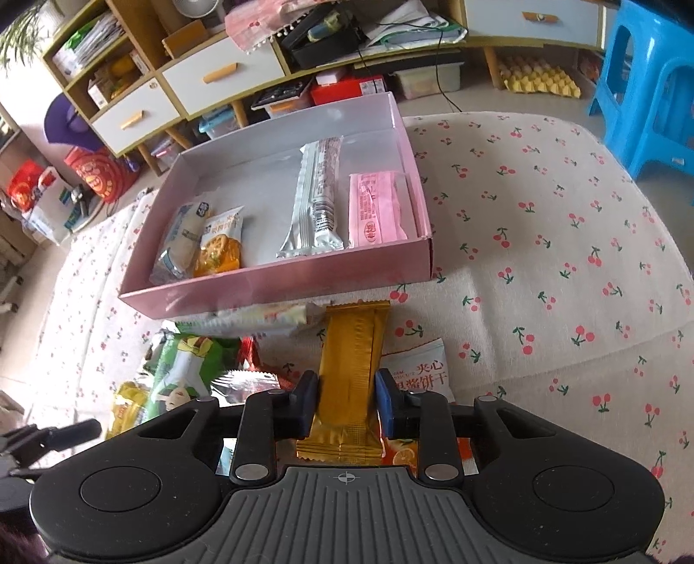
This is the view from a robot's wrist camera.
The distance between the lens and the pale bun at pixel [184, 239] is 26.6 cm.
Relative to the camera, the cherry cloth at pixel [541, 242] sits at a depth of 20.2 cm.
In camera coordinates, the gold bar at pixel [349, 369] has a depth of 13.2 cm.
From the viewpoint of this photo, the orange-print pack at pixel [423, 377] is 17.4 cm away.
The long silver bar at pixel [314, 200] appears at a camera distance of 23.5 cm.
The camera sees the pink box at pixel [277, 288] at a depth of 21.6 cm.
